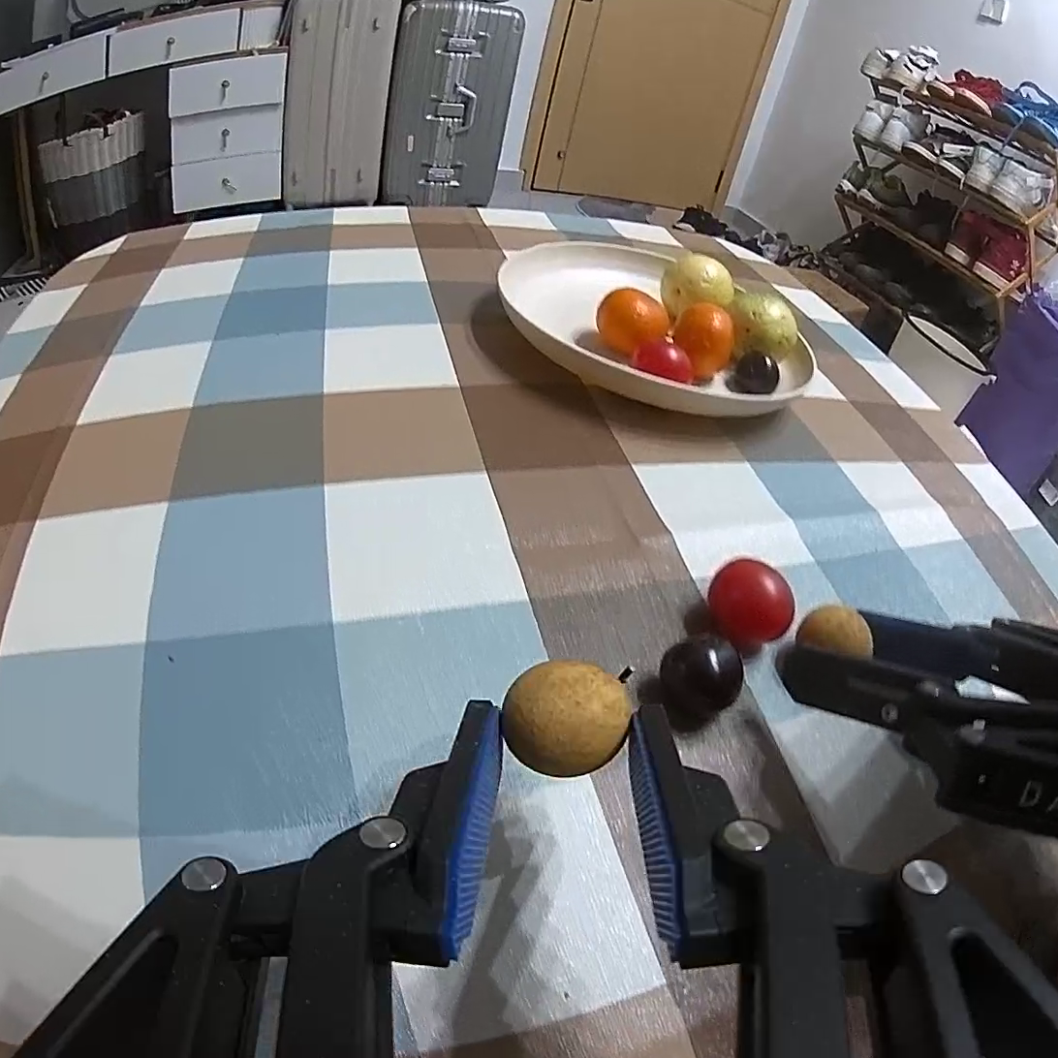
**Question:** Figure out whether the purple bag or the cream plate is nearer the camera.
[A] the purple bag
[B] the cream plate
**Answer:** [B] the cream plate

**Question:** How broad is the brown round fruit @ (562, 713)?
[A] 2 in
[B] 1 in
**Answer:** [B] 1 in

